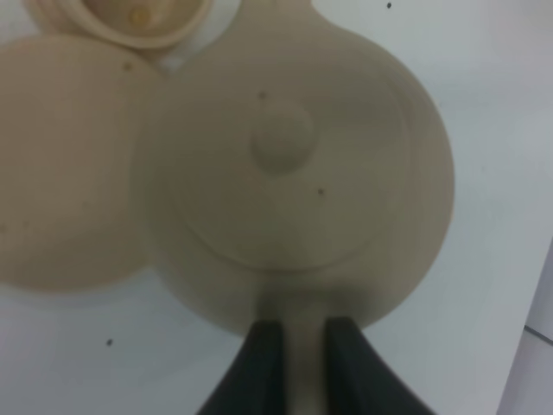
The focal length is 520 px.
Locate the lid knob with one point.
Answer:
(282, 139)

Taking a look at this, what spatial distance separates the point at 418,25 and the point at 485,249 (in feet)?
0.571

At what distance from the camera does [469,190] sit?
349mm

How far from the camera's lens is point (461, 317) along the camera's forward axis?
393mm

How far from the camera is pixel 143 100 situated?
221mm

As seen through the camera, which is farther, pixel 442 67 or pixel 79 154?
pixel 442 67

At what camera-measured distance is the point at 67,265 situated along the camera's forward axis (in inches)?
9.04

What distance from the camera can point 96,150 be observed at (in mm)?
221

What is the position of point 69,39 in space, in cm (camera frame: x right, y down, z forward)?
(-7.8, -6.5, 20.0)

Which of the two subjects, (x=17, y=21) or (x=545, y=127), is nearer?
(x=17, y=21)

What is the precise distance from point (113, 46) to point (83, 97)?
0.024 meters

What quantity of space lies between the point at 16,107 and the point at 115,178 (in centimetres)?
4.7

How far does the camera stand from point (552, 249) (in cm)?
42.1

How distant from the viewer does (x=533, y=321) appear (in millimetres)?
438

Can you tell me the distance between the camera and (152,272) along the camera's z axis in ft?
0.845

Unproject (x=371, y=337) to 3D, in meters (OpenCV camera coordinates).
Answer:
(0.065, 0.085, 0.350)

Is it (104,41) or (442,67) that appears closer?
(104,41)

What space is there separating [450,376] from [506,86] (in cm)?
22.2
